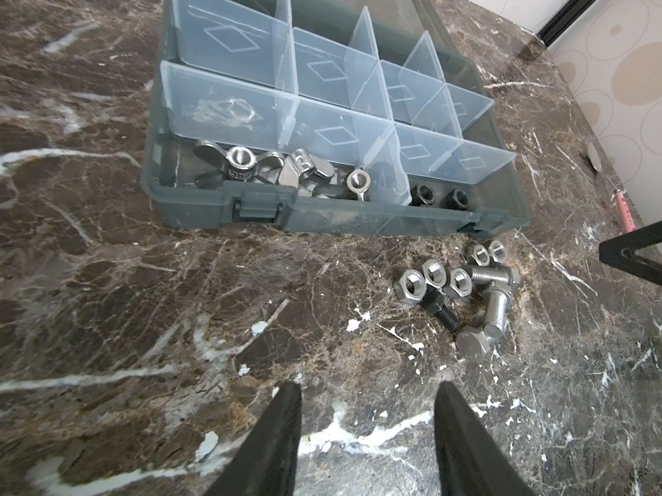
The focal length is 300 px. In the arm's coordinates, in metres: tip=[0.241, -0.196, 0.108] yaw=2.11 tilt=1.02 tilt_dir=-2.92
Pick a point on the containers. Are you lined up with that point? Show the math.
Containers: pixel (222, 112)
Spot straight below the gripper: (286, 401)
Gap right in the image ≈ -0.067 m
Gap up in the image ≈ 0.151 m
Image right, in the arm's axes = (cos(yaw), sin(yaw)) = (cos(2.11), sin(2.11)) = (-0.513, 0.858)
Image up, in the arm's axes = (-sin(yaw), cos(yaw)) = (-0.858, -0.513)
Move = gap right × image right + gap up × image up = -0.067 × (-0.513, 0.858) + 0.151 × (-0.858, -0.513) = (-0.095, -0.135) m
Target = tip + move = (0.241, -0.196) + (-0.095, -0.135) = (0.146, -0.331) m
Distance to move = √((-0.095)² + (-0.135)²) = 0.165 m
Lined up (within 0.02 m)? 0.165 ≥ 0.02, so no
